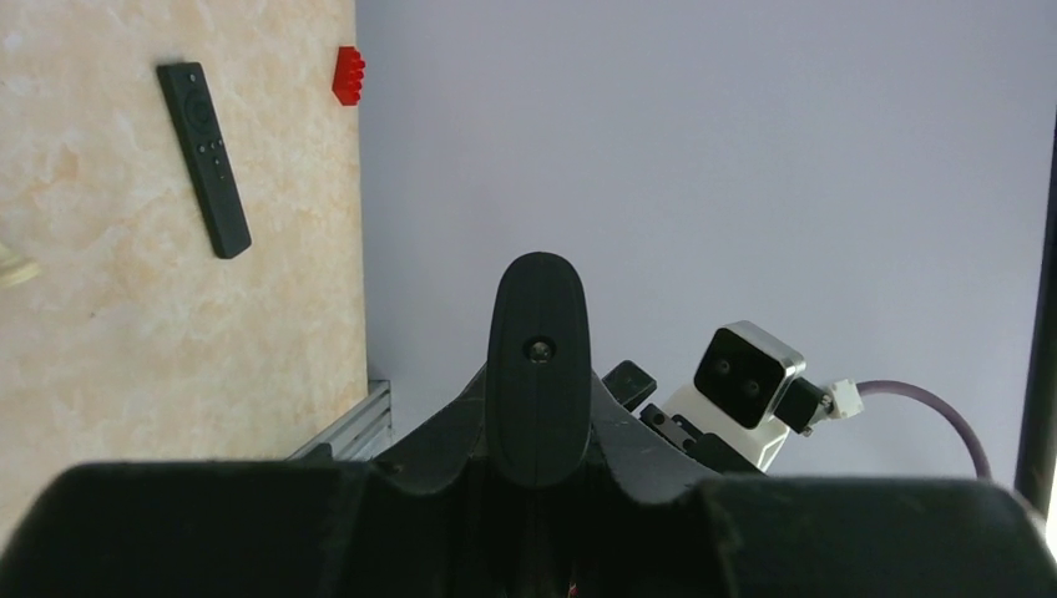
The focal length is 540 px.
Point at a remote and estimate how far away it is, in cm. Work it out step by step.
Pixel: (181, 77)
Edge pixels: (177, 63), (238, 253)
Size in pixels = √((238 − 177)² + (253 − 63)²) = 200 px
Actual size ≈ 14.9 cm
Distance from the camera = focal length × actual size ÷ size in pixels = 540 × 14.9 ÷ 200 = 40.2 cm
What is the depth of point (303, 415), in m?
0.59
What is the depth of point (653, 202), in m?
0.77
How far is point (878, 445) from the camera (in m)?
0.79
